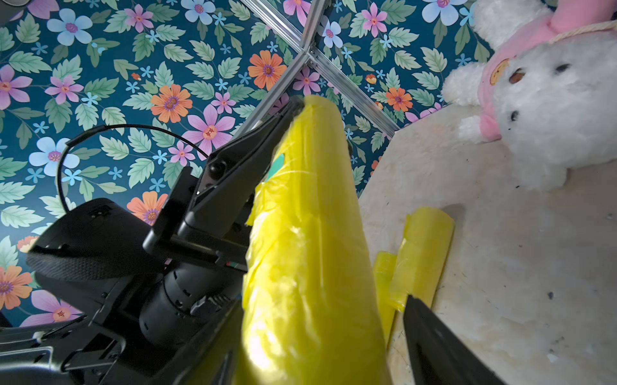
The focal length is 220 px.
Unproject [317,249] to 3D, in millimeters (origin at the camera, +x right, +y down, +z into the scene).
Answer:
(0, 20, 77)

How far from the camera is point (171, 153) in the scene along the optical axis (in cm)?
57.2

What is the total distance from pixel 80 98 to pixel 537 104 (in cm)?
84.8

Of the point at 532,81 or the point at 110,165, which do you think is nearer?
the point at 532,81

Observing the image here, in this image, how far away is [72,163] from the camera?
50.9 cm

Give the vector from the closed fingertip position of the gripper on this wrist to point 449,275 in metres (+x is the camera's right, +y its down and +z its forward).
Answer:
(0.161, 0.053, 0.179)

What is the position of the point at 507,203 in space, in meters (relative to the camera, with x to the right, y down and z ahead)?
(0.231, 0.019, 0.265)

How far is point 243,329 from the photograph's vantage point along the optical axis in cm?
7.3

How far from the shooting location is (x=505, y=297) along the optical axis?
0.699 ft

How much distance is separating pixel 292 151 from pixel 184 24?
28.61 inches

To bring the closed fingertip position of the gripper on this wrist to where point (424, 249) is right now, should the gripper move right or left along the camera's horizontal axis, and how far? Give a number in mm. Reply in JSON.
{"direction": "right", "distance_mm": 131}

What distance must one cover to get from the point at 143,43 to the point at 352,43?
551 mm

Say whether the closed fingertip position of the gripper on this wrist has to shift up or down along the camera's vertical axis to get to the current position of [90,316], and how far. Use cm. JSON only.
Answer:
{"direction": "down", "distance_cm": 3.8}

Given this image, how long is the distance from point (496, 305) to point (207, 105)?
0.702 m

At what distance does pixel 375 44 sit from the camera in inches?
21.72

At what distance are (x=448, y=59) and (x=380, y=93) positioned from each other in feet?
0.696

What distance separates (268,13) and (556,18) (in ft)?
2.088

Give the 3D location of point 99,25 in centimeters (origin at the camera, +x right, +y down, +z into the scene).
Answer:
(-54.4, -37.5, 53.5)

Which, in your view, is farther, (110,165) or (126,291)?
(110,165)

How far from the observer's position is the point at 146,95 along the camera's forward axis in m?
0.559

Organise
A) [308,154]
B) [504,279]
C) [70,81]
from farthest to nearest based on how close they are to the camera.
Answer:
[70,81] → [504,279] → [308,154]

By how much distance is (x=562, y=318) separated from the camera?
0.174 metres

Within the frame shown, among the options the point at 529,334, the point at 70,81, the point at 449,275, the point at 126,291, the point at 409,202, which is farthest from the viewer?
the point at 70,81

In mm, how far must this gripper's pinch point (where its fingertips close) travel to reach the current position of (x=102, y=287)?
163

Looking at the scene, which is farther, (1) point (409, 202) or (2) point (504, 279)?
(1) point (409, 202)

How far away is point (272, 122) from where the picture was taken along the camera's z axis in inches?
4.78

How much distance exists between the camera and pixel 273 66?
0.659 meters
